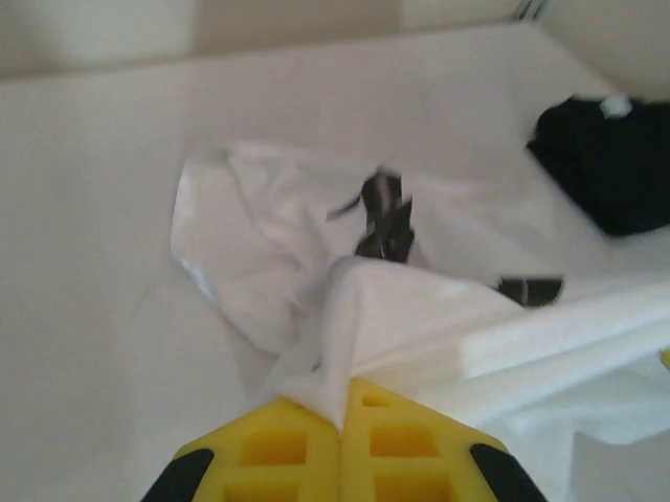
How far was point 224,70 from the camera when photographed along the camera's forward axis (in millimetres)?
491

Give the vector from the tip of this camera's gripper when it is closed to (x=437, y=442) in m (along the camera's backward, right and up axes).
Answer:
(0.028, 0.015, 0.004)

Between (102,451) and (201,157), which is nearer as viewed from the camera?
(102,451)

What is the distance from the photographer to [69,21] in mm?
414

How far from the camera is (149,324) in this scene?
306mm

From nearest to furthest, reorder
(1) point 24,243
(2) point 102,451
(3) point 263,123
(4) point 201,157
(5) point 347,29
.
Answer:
(2) point 102,451, (1) point 24,243, (4) point 201,157, (3) point 263,123, (5) point 347,29

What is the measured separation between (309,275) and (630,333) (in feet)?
0.78

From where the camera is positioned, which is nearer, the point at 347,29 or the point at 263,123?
the point at 263,123

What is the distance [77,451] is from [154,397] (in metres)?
0.05

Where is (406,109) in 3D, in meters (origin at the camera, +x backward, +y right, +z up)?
(-0.506, 0.088, 0.174)

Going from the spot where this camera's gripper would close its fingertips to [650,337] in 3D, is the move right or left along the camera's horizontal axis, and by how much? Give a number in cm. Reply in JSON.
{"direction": "right", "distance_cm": 9.7}

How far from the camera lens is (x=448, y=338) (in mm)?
114

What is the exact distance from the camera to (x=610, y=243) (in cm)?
43.2

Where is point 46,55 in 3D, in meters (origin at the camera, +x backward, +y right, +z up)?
(-0.427, -0.303, 0.204)

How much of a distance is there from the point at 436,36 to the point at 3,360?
651mm

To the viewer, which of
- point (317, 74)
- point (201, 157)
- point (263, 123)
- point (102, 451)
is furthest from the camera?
point (317, 74)

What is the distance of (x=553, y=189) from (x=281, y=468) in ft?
1.61

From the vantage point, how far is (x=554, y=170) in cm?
47.1

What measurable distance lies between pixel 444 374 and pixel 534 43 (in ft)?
2.38

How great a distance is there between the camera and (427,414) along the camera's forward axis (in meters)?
0.07

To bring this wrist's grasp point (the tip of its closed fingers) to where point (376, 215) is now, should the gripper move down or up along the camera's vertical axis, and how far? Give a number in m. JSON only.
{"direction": "up", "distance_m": 0.068}

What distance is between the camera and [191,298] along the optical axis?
323mm

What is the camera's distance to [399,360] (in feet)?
0.35

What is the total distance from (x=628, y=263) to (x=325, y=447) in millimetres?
468

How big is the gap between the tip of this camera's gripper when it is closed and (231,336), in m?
0.23

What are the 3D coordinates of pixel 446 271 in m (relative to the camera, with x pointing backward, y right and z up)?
(-0.376, 0.101, -0.019)

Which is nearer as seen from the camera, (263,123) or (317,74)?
(263,123)
